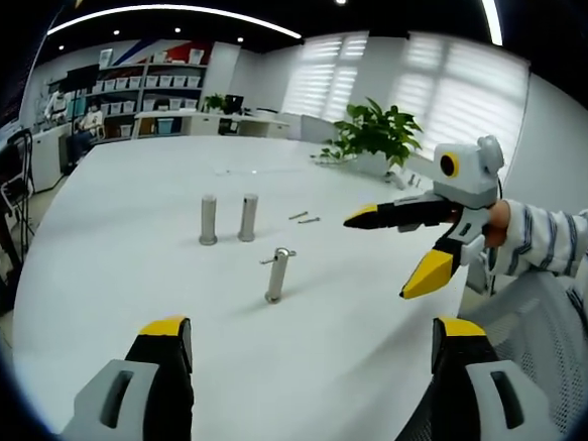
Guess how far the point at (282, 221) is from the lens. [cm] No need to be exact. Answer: Around 38 centimetres
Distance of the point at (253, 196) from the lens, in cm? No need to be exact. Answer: Around 28 centimetres
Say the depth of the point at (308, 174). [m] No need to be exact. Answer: Around 0.69 metres
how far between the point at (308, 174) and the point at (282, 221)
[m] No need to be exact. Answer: Around 0.35 metres
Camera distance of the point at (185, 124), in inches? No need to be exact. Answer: Around 111 inches
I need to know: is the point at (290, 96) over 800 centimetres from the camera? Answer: No
